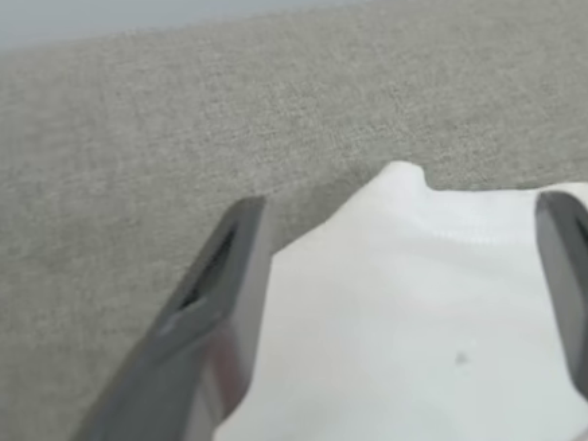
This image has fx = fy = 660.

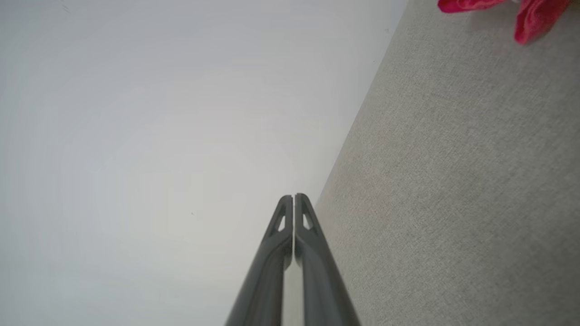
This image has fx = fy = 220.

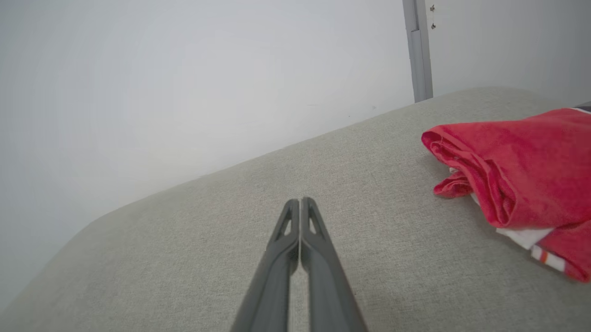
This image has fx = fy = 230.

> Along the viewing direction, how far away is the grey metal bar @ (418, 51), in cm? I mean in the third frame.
Roughly 53.2 centimetres
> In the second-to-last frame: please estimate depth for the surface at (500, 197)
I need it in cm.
Roughly 14.3 centimetres
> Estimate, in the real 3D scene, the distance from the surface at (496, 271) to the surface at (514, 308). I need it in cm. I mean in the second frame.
Roughly 2.1 centimetres
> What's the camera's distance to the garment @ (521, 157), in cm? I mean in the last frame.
Roughly 16.7 centimetres
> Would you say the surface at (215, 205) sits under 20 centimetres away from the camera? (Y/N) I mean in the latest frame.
N
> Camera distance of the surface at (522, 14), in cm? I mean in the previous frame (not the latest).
Roughly 13.4 centimetres
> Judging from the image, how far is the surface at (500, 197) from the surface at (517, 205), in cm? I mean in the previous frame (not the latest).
Roughly 1.1 centimetres
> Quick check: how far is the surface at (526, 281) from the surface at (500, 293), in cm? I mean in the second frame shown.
Roughly 1.8 centimetres
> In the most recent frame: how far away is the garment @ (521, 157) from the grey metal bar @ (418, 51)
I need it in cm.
Roughly 46.7 centimetres
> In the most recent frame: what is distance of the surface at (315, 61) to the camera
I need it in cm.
Roughly 52.7 centimetres
